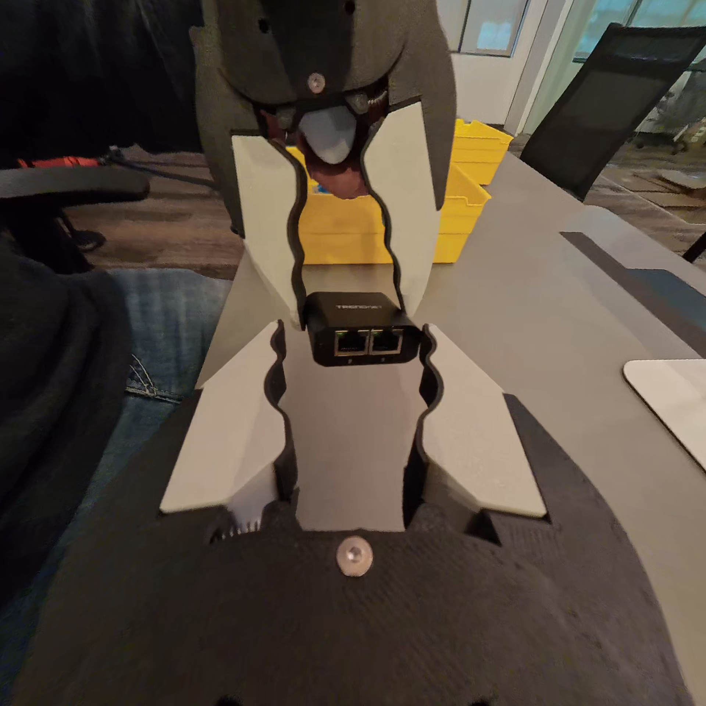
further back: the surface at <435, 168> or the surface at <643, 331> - the surface at <643, 331>
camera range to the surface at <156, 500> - 6.1 centimeters
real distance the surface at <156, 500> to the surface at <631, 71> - 156.3 centimeters
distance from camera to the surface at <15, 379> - 19.9 centimeters
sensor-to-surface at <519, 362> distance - 33.3 centimeters
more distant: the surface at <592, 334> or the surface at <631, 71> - the surface at <631, 71>
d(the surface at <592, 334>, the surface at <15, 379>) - 55.7 centimeters
